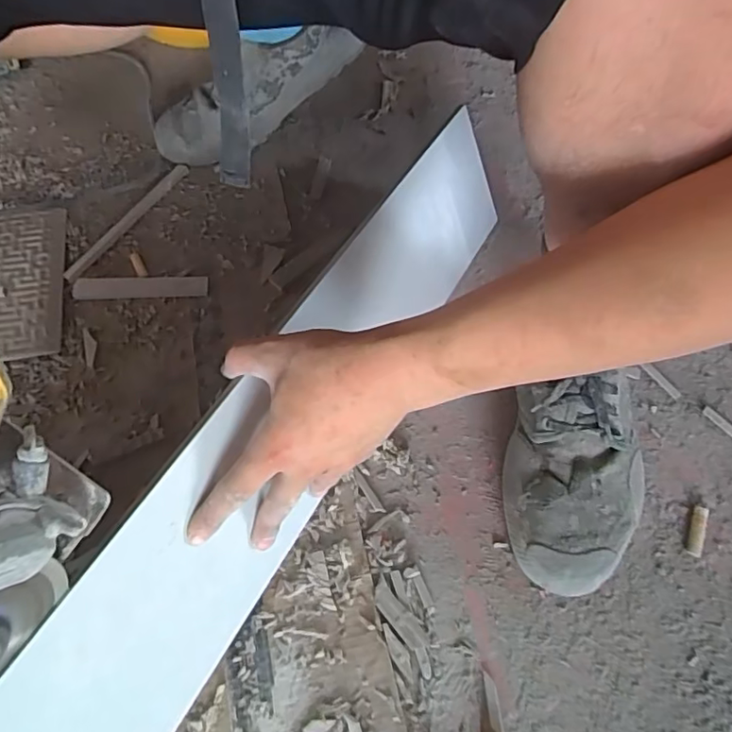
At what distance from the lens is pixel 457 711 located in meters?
0.377

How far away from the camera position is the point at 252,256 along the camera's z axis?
0.548 meters

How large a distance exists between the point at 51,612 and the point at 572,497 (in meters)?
0.331

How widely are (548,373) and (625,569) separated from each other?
0.809 feet

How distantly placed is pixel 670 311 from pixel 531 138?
0.348 ft

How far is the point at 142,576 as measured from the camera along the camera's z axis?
322 mm

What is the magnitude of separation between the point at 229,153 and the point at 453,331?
0.871ft

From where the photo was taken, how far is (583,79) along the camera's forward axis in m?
0.210

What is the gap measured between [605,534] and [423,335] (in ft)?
0.740

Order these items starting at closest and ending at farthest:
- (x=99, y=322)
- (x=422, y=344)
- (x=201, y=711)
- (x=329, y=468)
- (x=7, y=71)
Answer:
(x=422, y=344) → (x=329, y=468) → (x=201, y=711) → (x=99, y=322) → (x=7, y=71)

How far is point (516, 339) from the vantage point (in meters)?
0.252

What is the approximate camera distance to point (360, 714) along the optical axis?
0.371 metres

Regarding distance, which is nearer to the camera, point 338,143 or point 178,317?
point 178,317

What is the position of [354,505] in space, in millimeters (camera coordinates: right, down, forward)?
(-9, 110, 434)

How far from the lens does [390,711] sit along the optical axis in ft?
1.219

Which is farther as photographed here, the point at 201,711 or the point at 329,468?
the point at 201,711

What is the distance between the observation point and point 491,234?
22.60 inches

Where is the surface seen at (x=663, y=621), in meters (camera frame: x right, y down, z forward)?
(0.215, 0.184, 0.403)

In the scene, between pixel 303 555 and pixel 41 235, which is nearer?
pixel 303 555

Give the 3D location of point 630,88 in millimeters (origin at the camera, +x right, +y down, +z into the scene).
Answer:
(100, -105, 209)

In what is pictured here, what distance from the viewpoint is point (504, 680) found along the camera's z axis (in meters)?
0.384

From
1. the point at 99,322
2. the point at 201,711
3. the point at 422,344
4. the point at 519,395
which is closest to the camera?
the point at 422,344

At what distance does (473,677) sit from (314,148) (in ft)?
1.804
